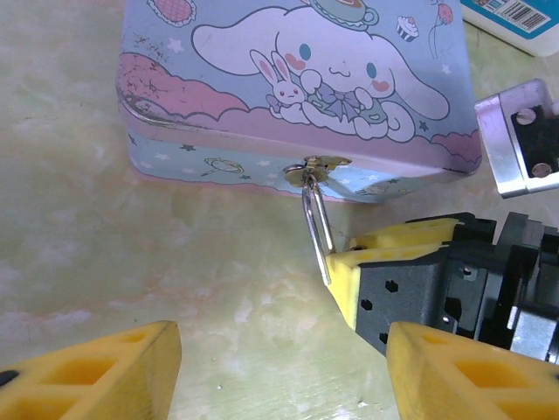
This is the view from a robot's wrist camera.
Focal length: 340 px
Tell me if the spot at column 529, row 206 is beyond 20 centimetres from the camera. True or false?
True.

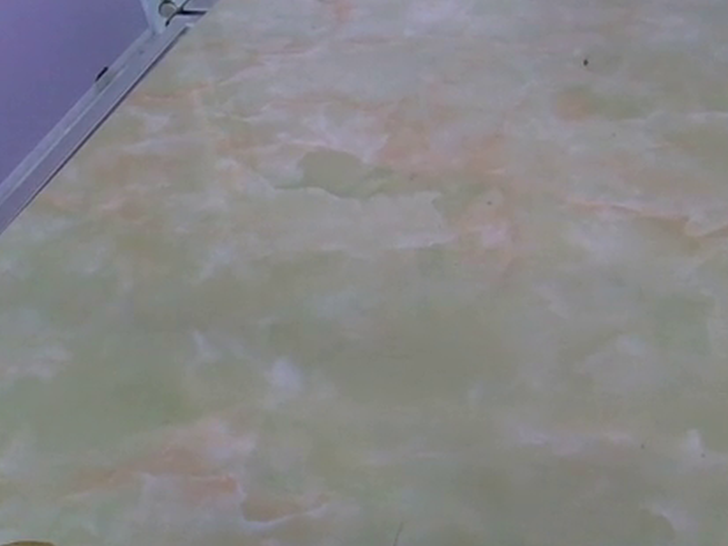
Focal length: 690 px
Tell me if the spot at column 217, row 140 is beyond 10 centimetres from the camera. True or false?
True.

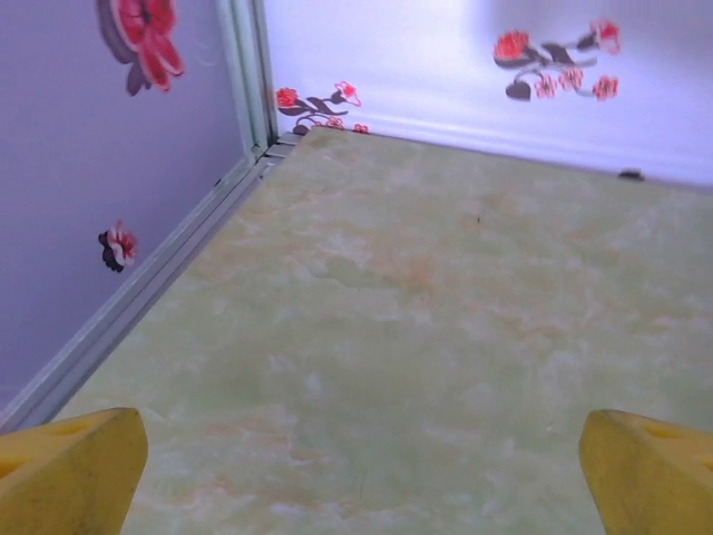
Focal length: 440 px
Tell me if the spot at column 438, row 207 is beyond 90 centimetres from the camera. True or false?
False.

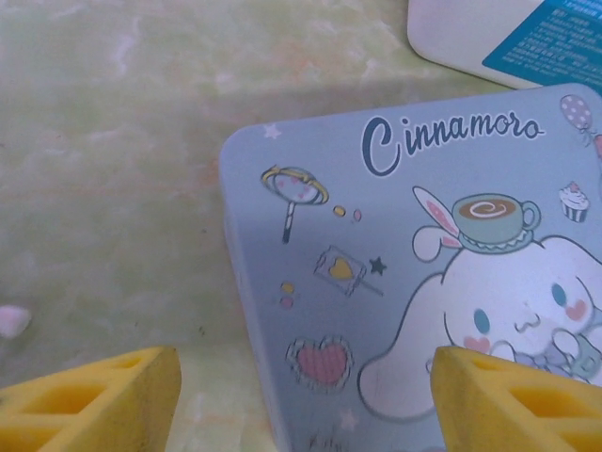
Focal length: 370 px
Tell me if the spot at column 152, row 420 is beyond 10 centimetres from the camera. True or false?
False.

